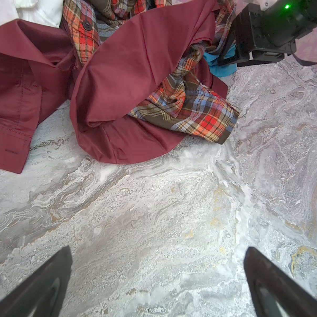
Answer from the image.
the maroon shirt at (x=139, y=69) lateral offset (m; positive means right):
-0.023
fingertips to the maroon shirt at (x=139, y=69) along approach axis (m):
0.223
